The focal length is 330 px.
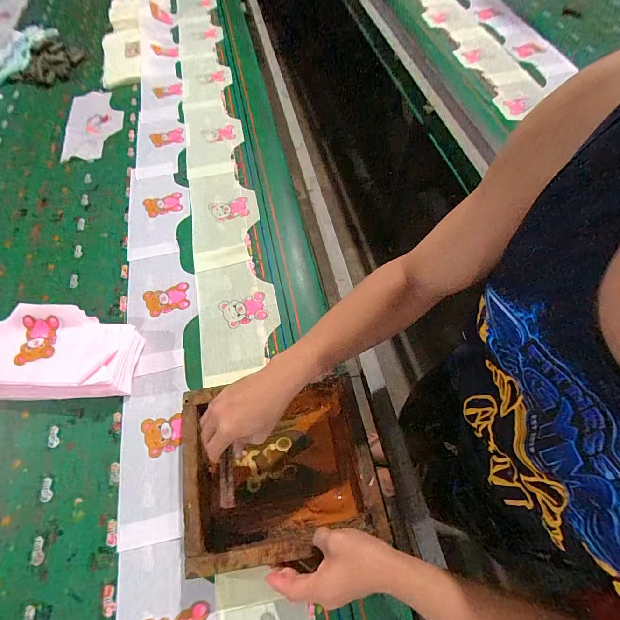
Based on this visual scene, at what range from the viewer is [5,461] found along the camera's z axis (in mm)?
520

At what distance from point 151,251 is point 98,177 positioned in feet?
0.941

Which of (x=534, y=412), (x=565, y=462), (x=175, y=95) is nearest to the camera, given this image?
(x=565, y=462)

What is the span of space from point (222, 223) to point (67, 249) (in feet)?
1.060

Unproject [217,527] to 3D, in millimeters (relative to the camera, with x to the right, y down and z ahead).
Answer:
(-129, 301, 463)

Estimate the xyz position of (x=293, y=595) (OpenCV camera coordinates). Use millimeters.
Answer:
(-19, 325, 379)

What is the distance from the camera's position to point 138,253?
69.2 centimetres

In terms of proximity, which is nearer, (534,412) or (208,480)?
(534,412)

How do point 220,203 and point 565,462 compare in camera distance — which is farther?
point 220,203

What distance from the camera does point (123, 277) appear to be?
672mm

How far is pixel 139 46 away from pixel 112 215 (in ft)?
2.336

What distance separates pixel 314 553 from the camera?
0.424 metres

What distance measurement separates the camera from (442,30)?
1.052 metres

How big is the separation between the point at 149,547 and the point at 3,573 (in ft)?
0.644

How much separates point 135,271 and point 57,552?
468mm

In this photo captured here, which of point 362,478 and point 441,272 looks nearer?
point 441,272

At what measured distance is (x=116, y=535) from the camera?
0.472 m

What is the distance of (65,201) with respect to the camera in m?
0.759

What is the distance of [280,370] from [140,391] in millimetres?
298

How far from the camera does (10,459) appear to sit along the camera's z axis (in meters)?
0.522

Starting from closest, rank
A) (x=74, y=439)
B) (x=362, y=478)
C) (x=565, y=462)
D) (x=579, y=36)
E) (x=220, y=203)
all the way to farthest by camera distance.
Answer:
(x=565, y=462), (x=362, y=478), (x=74, y=439), (x=220, y=203), (x=579, y=36)

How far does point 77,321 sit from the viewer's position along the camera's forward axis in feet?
1.914

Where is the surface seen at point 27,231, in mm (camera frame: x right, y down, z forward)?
(-604, -167, 714)
